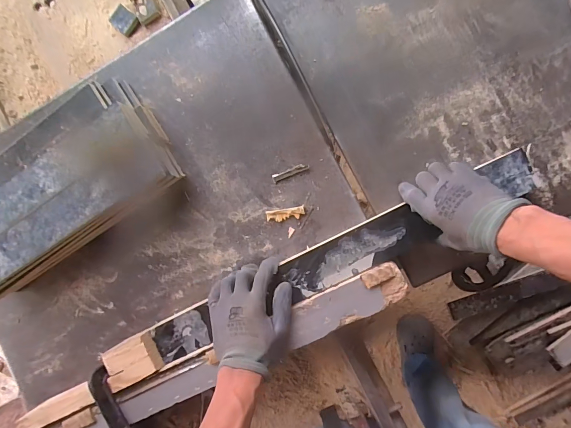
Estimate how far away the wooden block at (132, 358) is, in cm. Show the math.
Endpoints: (107, 381), (160, 354)
Actual size ≈ 9.5 cm
Size in pixels = sqrt((160 - 107)^2 + (381 - 354)^2) = 59 px
Focal length ≈ 340 px
Distance = focal length * actual size / size in pixels = 340 * 9.5 / 59 = 54.7 cm
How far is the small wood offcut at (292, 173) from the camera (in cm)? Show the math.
Endpoints: (272, 180), (309, 165)
Actual size ≈ 6.3 cm
Size in pixels = sqrt((309 - 272)^2 + (180 - 165)^2) = 40 px
Distance = focal length * actual size / size in pixels = 340 * 6.3 / 40 = 53.5 cm
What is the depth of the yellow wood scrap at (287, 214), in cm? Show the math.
Endpoints: (266, 217), (305, 211)
Actual size ≈ 6.5 cm
Size in pixels = sqrt((305 - 266)^2 + (217 - 211)^2) = 39 px
Distance = focal length * actual size / size in pixels = 340 * 6.5 / 39 = 56.7 cm
